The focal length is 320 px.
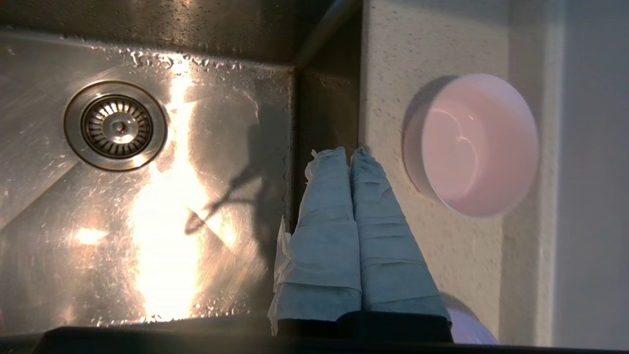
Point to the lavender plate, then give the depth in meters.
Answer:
(469, 329), 0.293 meters

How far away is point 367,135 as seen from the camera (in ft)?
0.943

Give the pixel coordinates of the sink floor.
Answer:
(59,221)

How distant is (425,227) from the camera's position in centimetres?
30.9

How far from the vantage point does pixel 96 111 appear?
1.252ft

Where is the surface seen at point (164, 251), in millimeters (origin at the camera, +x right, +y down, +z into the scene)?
(-193, 93, 399)

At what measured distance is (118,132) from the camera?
1.275ft

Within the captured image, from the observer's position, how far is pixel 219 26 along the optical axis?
35.4 cm

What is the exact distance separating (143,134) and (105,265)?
166mm

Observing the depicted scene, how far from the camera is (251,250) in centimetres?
42.7

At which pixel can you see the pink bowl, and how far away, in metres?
[474, 145], 0.309 metres

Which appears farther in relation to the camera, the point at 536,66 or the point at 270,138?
the point at 270,138

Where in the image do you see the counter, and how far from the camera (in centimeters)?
(442, 246), 31.0 centimeters

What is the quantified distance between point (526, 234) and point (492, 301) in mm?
76

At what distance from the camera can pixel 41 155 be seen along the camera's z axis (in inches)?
14.19

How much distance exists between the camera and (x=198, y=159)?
1.364ft

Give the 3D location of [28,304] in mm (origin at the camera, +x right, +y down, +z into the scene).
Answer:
(-332, 145, 358)

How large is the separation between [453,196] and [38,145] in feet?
1.505

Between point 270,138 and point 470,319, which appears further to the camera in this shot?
point 270,138

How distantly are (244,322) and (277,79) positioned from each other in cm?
33.8
